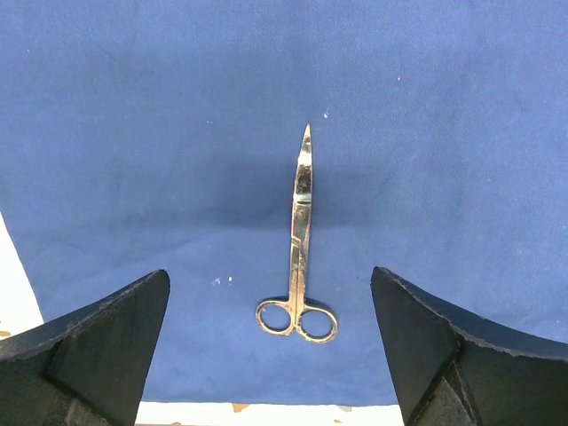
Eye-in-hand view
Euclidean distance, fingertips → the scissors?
3.1 in.

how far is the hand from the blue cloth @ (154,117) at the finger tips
4.0 in.

